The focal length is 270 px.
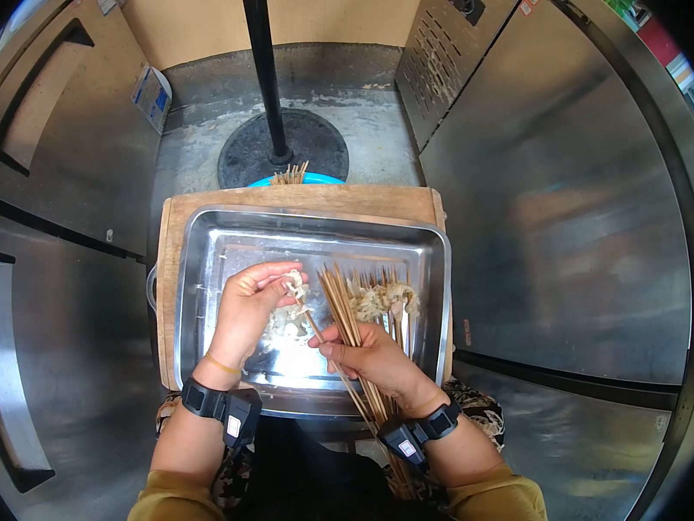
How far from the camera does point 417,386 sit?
0.861 ft

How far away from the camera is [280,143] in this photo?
65.1 cm

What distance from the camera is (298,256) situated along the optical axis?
1.274 feet

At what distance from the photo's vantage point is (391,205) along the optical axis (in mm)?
428

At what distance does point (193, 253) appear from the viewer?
33.9cm

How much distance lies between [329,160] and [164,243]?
1.791 feet

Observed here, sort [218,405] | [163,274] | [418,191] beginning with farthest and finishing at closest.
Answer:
[418,191] → [163,274] → [218,405]

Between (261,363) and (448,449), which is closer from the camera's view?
(448,449)

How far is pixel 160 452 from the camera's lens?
0.183m

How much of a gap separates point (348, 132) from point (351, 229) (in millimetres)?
605

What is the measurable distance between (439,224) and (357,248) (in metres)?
0.153

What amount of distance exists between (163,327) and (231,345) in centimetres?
20.8

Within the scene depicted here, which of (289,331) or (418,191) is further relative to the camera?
(418,191)

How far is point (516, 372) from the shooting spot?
14.92 inches

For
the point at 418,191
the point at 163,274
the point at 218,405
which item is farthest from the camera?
the point at 418,191

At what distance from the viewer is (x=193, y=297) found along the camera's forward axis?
0.337 m

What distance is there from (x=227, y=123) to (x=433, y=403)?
0.993 m

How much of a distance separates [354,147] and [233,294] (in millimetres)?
740

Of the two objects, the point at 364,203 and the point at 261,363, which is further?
the point at 364,203

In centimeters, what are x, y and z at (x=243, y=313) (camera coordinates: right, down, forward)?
(-10.4, 5.4, 25.1)

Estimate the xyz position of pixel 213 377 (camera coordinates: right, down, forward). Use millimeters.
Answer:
(-134, 119, 227)

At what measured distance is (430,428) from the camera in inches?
9.93

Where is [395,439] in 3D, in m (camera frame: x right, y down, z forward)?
(0.058, 0.203, 0.251)
